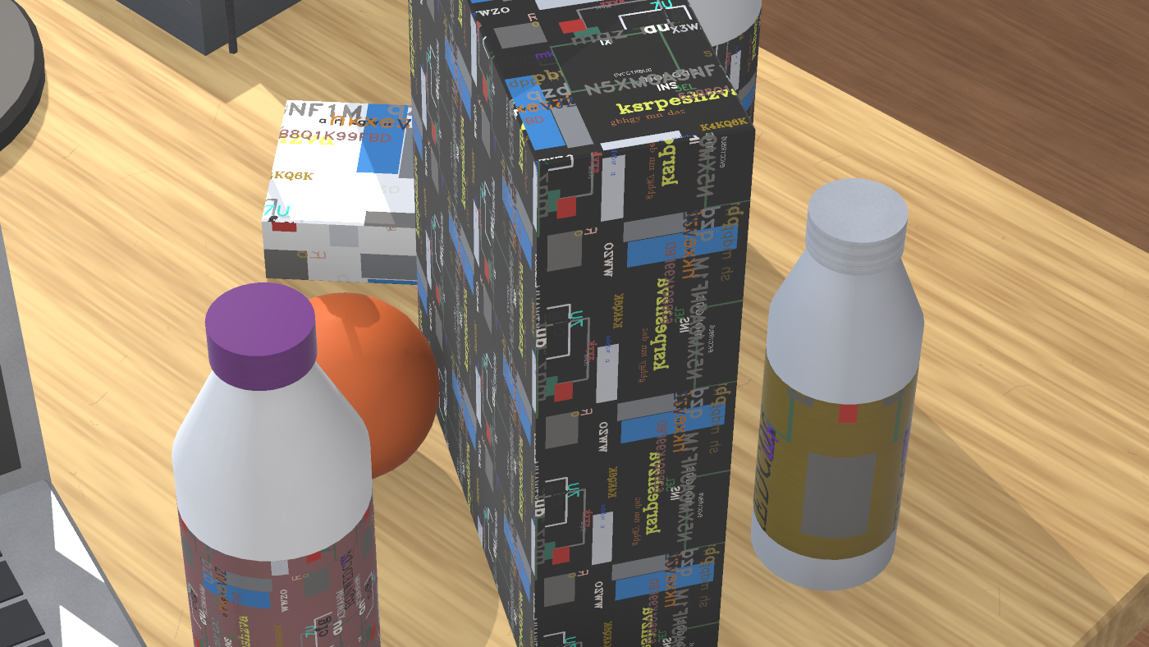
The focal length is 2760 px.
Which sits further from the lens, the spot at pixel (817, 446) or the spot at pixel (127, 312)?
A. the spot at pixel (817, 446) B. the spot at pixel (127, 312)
B
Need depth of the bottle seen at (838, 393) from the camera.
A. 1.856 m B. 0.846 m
B
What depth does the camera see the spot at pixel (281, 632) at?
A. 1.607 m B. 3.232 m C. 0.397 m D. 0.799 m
D
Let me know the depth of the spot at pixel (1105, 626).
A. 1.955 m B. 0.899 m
B
